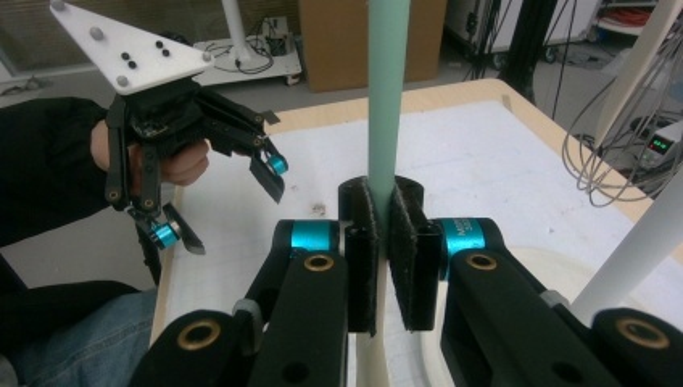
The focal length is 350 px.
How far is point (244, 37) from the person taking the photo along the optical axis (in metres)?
2.05

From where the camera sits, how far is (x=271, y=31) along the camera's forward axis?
82.77 inches

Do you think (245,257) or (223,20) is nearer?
(245,257)

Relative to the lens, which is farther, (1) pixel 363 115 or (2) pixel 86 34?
(1) pixel 363 115

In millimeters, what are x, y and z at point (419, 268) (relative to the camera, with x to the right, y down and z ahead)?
(18, 17, 80)

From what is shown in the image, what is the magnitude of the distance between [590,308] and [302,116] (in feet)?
1.62

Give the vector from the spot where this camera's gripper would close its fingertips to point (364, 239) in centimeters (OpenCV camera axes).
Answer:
(-0.4, 0.4, -3.3)

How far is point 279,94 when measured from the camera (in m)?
1.92

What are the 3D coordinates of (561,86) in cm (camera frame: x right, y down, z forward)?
(120.3, -58.3, 190.7)

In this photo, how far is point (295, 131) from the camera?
548 millimetres

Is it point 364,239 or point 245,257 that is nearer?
point 364,239

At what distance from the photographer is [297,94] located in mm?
1913

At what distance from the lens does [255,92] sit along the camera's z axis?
194.3 cm

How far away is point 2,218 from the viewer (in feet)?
1.11

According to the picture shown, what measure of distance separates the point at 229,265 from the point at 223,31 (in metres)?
2.39

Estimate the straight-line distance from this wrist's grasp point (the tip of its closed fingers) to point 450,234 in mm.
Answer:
35

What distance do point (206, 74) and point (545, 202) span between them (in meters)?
1.98

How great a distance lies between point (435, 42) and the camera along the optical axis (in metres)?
1.88

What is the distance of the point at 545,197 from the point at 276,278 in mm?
431

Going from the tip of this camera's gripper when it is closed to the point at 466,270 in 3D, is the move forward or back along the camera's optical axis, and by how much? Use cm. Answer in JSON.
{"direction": "back", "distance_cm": 4.5}

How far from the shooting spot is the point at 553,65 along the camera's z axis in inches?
82.63

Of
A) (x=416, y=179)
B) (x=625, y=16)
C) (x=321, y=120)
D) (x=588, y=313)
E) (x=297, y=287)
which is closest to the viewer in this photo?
(x=297, y=287)

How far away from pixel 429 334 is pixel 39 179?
378 millimetres

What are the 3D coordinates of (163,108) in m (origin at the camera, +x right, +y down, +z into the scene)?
(-0.127, -0.059, 0.247)

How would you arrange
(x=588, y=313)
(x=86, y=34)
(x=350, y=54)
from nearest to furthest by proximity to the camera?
(x=86, y=34)
(x=588, y=313)
(x=350, y=54)

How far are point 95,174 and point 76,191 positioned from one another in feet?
0.10

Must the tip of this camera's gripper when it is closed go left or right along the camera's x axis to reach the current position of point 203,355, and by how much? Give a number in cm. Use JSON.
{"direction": "left", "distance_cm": 2.9}
